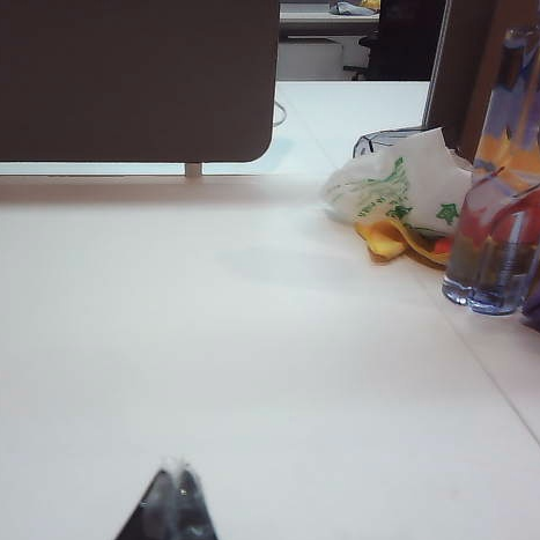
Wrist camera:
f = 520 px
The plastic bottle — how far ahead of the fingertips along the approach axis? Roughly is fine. Approximately 270 millimetres.
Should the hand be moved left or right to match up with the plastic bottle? Right.
